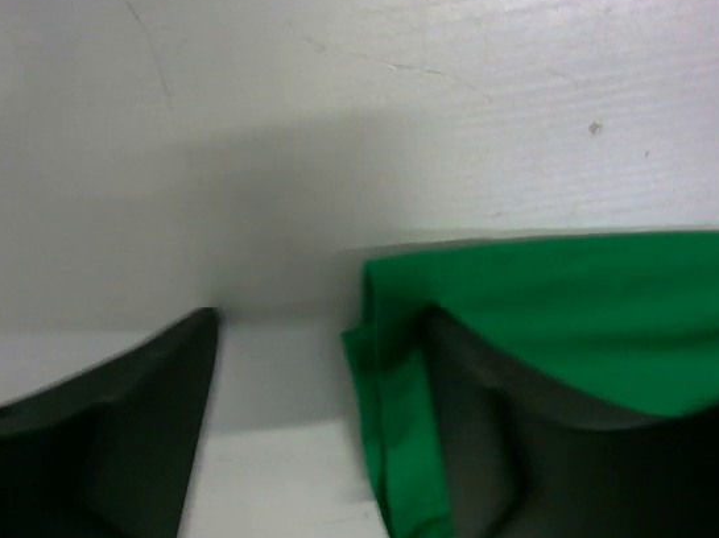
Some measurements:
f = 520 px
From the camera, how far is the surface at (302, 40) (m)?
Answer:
0.110 meters
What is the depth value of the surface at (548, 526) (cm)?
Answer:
6.7 centimeters
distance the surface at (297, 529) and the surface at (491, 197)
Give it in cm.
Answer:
14.7 centimeters
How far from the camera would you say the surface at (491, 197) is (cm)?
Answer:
13.2 centimeters
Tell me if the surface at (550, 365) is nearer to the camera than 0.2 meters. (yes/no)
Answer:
Yes
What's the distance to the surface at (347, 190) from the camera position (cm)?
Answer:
12.8 centimeters
